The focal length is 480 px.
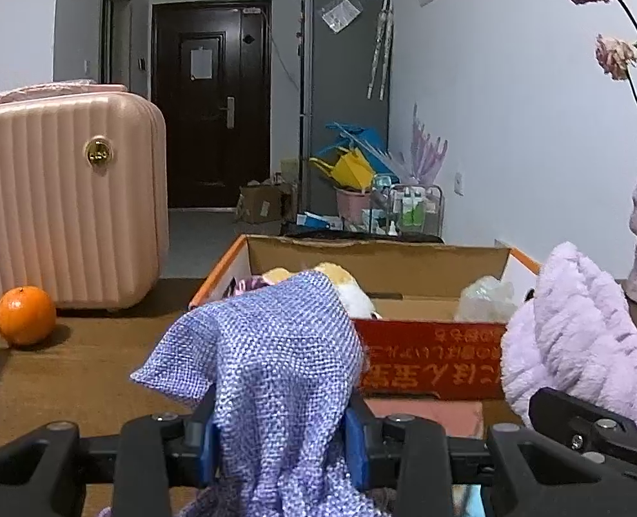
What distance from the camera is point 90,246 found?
0.459 meters

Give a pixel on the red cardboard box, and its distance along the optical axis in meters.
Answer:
(430,363), 0.353 meters

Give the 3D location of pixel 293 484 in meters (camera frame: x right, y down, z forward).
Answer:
(-0.006, 0.060, 0.119)

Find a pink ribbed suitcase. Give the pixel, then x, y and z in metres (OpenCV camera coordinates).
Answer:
(39, 201), at (-0.287, -0.062, 0.437)

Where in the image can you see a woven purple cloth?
[267, 368]

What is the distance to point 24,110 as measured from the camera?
40.9 cm

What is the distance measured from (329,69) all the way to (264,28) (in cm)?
191.0

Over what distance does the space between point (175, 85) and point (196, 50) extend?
41.5cm

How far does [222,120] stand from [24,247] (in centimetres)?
440.9

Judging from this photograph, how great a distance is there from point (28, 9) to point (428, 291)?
276.8cm

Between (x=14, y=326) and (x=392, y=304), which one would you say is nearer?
(x=14, y=326)

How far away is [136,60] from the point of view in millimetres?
3884

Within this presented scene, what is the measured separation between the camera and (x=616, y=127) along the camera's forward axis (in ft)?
3.088

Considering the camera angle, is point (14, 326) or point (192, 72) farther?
point (192, 72)

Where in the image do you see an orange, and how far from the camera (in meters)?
(24, 316), 0.397 meters

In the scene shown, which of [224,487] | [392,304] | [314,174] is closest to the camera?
[224,487]

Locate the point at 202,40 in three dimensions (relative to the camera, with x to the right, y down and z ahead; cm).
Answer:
(-111.4, -217.0, 432.7)

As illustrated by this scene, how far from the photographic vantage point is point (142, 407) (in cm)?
33.8

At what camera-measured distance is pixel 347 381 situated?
136 mm

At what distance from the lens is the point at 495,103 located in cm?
155.7

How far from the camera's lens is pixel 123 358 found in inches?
15.93
